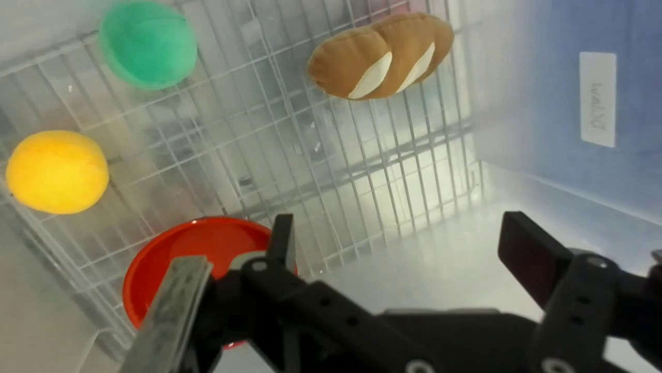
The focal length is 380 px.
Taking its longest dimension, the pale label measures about 7 centimetres.
